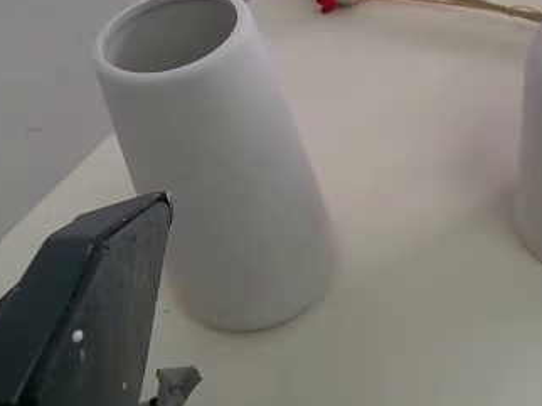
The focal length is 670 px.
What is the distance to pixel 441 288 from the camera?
29.8 cm

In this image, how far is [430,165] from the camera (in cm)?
34.5

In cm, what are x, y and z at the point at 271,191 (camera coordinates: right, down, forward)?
(0.1, -0.5, 26.2)

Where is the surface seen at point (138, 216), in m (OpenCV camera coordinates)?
(-0.017, 0.002, 0.091)

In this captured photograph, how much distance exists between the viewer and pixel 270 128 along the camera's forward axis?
251mm

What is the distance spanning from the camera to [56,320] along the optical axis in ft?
0.218

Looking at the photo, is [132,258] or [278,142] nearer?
[132,258]

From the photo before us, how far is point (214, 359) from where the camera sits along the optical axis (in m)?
0.300

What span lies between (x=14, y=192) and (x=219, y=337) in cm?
17.0

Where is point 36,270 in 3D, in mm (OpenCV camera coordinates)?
(-25, 7, 74)

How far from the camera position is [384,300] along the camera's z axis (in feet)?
0.988

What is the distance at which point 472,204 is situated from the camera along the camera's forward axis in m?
0.323

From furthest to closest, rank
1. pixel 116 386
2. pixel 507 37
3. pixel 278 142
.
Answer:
pixel 507 37, pixel 278 142, pixel 116 386

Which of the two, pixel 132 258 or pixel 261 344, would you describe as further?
pixel 261 344

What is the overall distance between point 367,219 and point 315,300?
0.051 m

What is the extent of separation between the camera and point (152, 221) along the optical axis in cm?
9.6

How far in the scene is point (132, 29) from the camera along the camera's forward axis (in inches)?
9.36

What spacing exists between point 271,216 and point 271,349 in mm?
67

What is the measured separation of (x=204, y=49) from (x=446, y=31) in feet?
0.735

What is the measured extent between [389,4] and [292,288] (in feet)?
0.796

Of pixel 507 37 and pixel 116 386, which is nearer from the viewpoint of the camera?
pixel 116 386

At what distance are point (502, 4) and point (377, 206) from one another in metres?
0.185

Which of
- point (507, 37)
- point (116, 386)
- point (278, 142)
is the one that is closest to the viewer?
point (116, 386)
